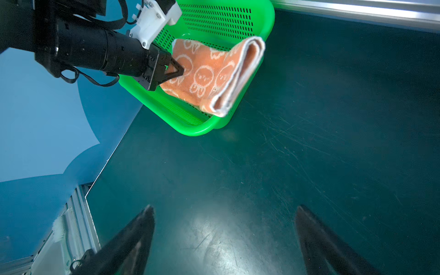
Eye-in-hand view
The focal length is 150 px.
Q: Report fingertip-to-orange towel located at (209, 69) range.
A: 270 millimeters
